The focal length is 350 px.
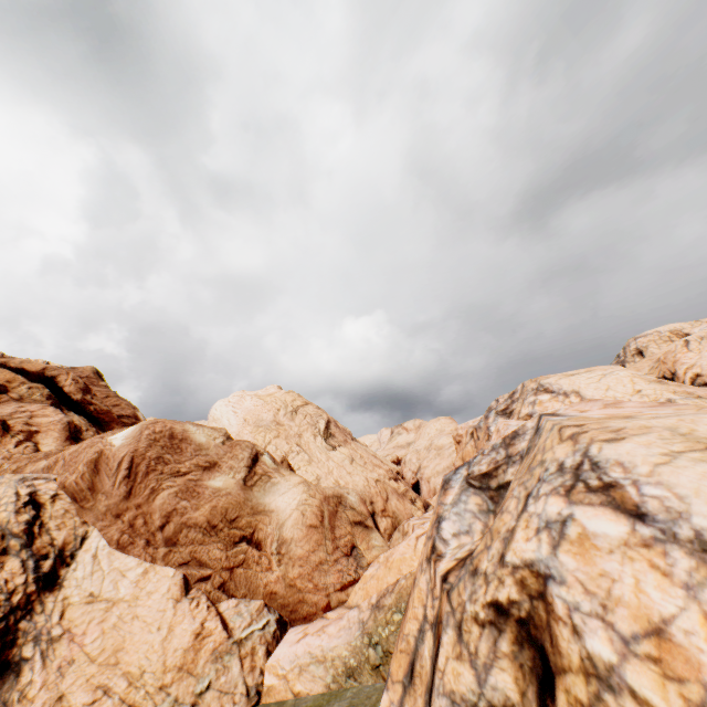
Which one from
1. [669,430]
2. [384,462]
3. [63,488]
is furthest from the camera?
[384,462]

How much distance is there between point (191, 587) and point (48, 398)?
27.2 meters

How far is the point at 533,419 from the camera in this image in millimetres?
9500

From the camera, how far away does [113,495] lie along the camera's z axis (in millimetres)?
19078

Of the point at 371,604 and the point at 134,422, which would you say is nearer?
the point at 371,604

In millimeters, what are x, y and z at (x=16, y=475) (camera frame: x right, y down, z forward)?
(-17647, 6383, 18484)

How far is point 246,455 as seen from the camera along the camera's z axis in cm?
2238

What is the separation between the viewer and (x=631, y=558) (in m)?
4.54

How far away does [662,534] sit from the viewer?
4.45 meters

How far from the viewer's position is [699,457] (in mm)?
4926

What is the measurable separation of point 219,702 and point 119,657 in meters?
4.32

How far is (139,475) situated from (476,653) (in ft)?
64.8

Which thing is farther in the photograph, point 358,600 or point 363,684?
point 358,600

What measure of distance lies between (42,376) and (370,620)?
38.0 m

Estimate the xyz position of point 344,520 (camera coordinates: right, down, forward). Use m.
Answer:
(-0.60, 10.68, 22.56)

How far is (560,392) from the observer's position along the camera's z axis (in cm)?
2767

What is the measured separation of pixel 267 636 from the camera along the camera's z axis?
16453 millimetres

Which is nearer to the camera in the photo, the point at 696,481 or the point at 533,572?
the point at 696,481

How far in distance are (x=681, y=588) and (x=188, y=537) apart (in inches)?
799

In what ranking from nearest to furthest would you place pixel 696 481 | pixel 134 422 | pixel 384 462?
pixel 696 481
pixel 384 462
pixel 134 422

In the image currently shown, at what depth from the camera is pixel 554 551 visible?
5297mm

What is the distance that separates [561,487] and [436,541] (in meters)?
3.98

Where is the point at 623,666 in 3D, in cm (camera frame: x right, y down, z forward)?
(306, 354, 400)
